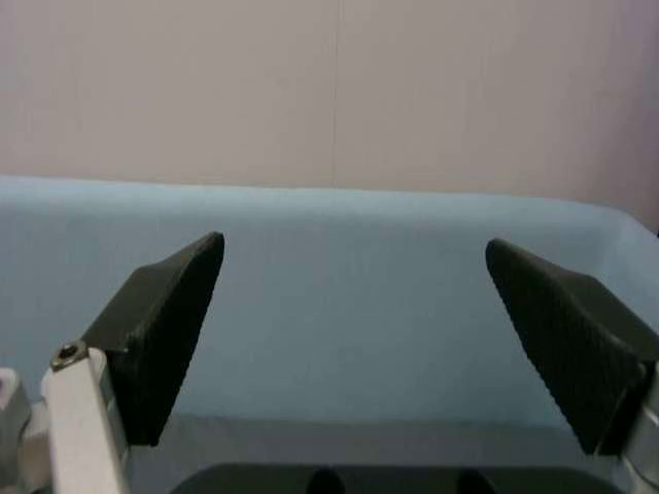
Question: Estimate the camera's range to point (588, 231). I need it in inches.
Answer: Around 13.7 in.

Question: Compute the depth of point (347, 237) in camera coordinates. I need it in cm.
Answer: Roughly 34.9 cm.

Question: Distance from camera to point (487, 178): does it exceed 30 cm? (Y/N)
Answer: Y

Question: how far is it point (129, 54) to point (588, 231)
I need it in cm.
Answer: About 56.0 cm, straight-line.

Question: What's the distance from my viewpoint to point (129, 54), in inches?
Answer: Point (129, 54) sits about 16.7 in away.

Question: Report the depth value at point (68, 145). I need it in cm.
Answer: Close to 44.5 cm.

